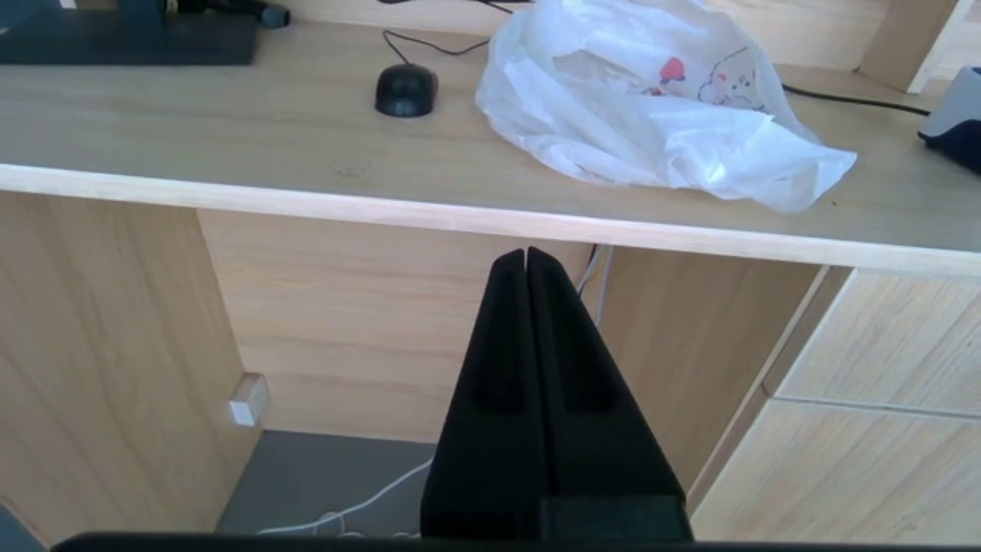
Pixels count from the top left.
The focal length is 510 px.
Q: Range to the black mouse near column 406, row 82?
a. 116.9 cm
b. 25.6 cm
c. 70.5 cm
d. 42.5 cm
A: d.
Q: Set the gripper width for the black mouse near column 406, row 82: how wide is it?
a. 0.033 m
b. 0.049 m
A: b.
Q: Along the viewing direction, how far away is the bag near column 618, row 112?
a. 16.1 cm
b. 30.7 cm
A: b.
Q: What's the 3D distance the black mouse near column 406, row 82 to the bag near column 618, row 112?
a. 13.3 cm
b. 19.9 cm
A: b.
